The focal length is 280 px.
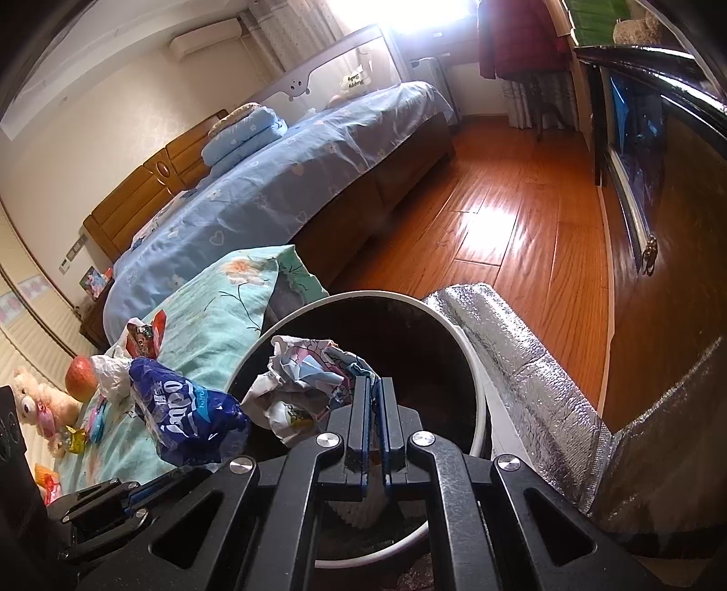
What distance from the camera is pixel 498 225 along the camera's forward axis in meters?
0.92

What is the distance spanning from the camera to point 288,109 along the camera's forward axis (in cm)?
176.2

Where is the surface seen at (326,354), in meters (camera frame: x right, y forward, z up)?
(-0.021, 0.136, -0.021)

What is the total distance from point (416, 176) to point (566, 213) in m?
0.69

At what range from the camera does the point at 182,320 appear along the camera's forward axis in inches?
11.79

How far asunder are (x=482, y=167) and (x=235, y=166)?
1436mm

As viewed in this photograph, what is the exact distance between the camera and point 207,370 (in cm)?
22.0

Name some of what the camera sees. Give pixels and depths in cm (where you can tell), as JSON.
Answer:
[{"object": "foil-covered box", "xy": [523, 368], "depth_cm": 36.3}, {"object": "crumpled paper", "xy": [296, 387], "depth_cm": 12.2}, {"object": "apple", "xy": [81, 380]}]

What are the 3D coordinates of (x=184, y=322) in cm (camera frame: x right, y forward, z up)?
(-22.7, 29.1, -1.3)

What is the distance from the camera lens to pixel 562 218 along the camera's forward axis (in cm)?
81.5

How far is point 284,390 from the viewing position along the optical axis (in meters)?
0.12

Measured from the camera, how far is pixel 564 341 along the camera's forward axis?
0.56m

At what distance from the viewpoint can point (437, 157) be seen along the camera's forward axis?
130.9 cm

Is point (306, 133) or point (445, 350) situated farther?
point (306, 133)

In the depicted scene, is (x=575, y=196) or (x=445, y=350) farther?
(x=575, y=196)

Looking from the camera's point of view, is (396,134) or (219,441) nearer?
(219,441)

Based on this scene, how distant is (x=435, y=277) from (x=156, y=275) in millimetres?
786

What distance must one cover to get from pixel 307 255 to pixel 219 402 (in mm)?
747
